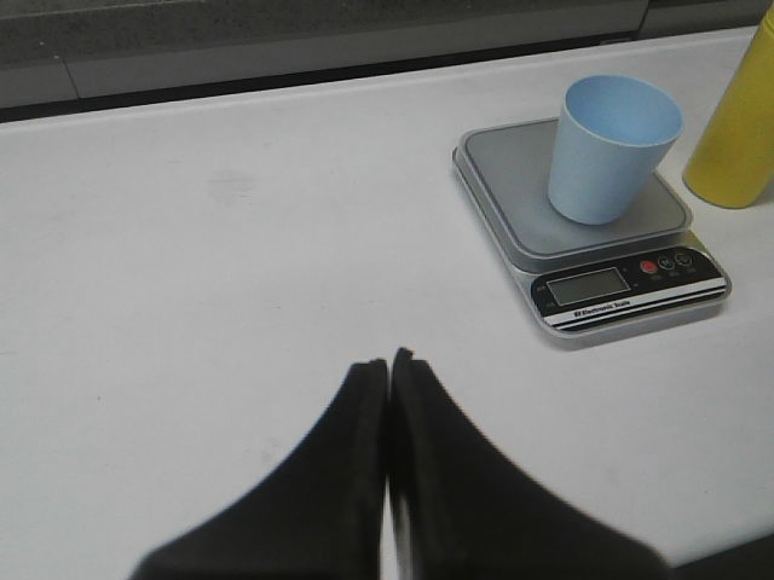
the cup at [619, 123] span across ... 7 centimetres.
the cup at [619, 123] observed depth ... 42 centimetres.
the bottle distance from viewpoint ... 48 centimetres.
